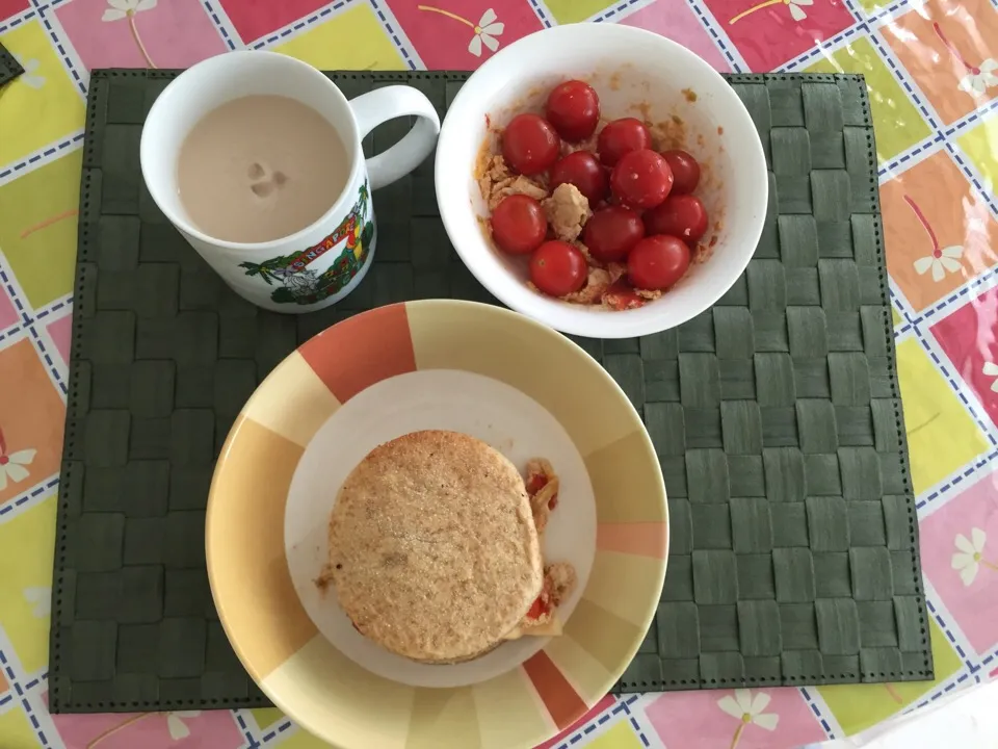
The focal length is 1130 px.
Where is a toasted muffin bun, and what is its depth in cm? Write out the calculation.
Location: (435, 547)
Opposite edges: (420, 433), (449, 662)
Span in the image = sqrt((449 - 420)**2 + (662 - 433)**2) = 231 px
True span ~ 9.9 cm
Distance = focal length * true span / span in the image = 1130 * 9.9 / 231 = 48.4 cm
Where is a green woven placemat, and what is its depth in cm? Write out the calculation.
Location: (698, 389)
Opposite edges: (68, 420), (897, 420)
Span in the image = 897 - 68 = 829 px
True span ~ 40.7 cm
Distance = focal length * true span / span in the image = 1130 * 40.7 / 829 = 55.5 cm
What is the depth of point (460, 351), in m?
0.520
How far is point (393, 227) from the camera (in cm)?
56.5
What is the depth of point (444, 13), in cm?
60.1
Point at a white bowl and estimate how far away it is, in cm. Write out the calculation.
Location: (620, 95)
Opposite edges: (448, 113), (763, 207)
Span in the image = sqrt((763 - 448)**2 + (207 - 113)**2) = 329 px
True span ~ 15.6 cm
Distance = focal length * true span / span in the image = 1130 * 15.6 / 329 = 53.6 cm
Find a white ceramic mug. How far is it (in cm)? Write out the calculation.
Location: (344, 222)
Opposite edges: (169, 84), (373, 242)
Span in the image = sqrt((373 - 169)**2 + (242 - 84)**2) = 258 px
True span ~ 11.0 cm
Distance = focal length * true span / span in the image = 1130 * 11.0 / 258 = 48.2 cm
